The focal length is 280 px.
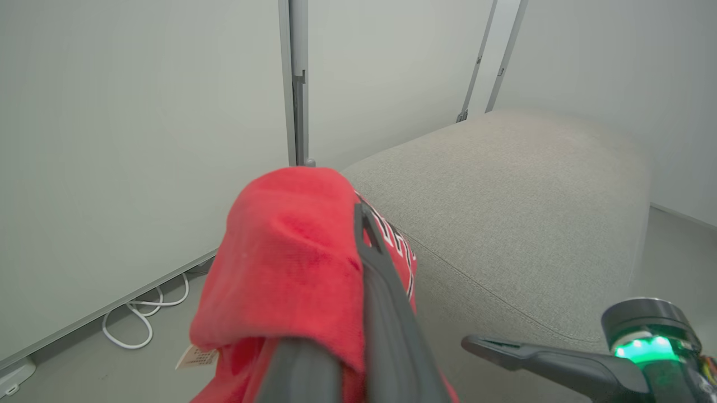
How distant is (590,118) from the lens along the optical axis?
1088 mm

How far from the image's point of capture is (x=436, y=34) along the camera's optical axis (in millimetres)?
1004

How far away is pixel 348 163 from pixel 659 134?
1140 millimetres

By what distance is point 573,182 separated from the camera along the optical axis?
0.561m

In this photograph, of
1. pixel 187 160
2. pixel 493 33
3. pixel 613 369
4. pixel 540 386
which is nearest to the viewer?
pixel 613 369

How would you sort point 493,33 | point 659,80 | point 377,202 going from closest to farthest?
point 377,202 → point 659,80 → point 493,33

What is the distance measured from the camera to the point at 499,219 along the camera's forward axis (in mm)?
442

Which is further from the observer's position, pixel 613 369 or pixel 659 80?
pixel 659 80

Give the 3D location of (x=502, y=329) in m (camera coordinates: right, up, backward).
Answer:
(0.183, -0.173, -0.343)

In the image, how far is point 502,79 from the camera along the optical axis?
131.6cm

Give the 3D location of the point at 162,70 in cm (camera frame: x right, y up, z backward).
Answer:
(-35.0, 22.0, -46.9)

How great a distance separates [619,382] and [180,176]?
2.254ft

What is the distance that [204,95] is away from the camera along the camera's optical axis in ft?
1.773

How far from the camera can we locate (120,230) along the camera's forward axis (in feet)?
1.734

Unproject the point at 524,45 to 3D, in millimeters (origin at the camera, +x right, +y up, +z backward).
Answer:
(735, 664, -1193)

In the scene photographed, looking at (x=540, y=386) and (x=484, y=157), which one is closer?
(x=540, y=386)

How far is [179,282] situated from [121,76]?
1.708ft

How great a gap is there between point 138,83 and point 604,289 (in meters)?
0.788

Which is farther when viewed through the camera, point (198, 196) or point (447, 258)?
point (198, 196)

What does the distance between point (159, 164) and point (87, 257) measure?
0.744 ft

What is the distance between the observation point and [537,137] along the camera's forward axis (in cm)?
74.5

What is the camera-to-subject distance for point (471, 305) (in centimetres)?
36.8

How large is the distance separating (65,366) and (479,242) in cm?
85.5
